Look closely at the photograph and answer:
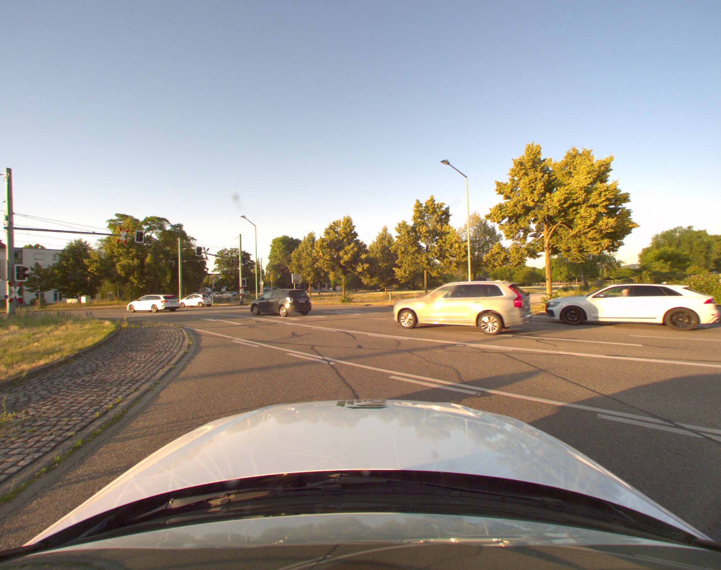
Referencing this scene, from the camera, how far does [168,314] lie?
22299mm

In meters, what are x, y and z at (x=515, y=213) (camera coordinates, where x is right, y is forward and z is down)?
(9.85, 19.44, -4.48)

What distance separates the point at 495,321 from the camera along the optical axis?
9.80 metres

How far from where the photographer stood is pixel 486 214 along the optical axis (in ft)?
70.0

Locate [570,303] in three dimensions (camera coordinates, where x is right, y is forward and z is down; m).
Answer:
(8.42, 12.34, 0.73)

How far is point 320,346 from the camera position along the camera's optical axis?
26.5 feet

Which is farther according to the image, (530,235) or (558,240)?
(530,235)

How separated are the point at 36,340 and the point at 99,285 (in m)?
50.8

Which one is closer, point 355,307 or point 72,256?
point 355,307

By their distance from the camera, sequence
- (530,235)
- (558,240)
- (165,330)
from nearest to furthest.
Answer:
1. (165,330)
2. (558,240)
3. (530,235)

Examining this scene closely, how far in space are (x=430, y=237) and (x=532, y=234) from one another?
7305 mm

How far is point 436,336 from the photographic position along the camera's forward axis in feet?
31.4

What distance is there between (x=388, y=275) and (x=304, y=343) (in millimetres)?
30326

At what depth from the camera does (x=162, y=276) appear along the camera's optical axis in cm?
4495

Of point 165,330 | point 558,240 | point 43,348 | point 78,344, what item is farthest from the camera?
point 558,240

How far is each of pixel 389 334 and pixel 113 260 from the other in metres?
43.0

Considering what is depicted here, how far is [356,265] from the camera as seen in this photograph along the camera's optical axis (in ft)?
109

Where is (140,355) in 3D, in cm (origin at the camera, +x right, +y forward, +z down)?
(-495, 684, 157)

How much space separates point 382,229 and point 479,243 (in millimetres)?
13203

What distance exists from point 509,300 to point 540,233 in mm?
14244

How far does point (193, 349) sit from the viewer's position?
25.9 ft

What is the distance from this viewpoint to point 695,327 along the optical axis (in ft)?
34.0

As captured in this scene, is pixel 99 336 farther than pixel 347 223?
No
